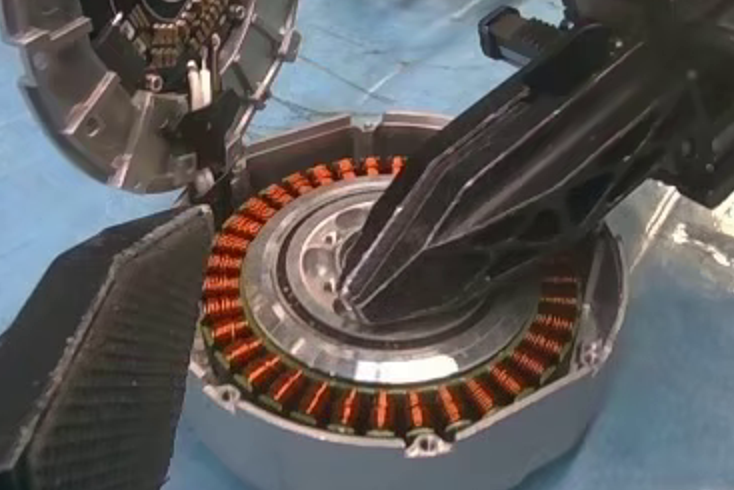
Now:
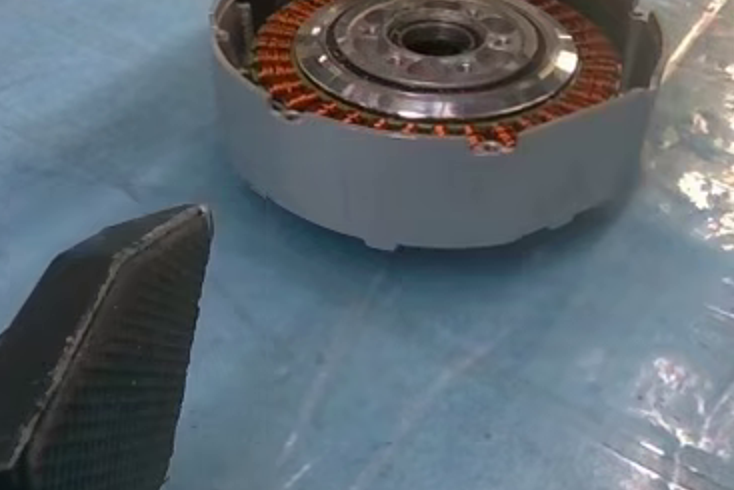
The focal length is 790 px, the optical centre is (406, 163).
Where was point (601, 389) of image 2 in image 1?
out of view
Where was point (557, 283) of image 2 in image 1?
out of view
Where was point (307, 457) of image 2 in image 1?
out of view
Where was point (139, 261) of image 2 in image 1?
on the gripper
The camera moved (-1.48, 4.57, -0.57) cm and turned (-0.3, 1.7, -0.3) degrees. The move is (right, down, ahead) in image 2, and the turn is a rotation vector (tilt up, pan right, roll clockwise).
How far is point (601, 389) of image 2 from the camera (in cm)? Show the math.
In image 1: out of view, so can't triangulate
Depth ≈ 13.2 cm
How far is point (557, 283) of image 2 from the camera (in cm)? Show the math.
In image 1: out of view, so can't triangulate
Depth ≈ 15.1 cm
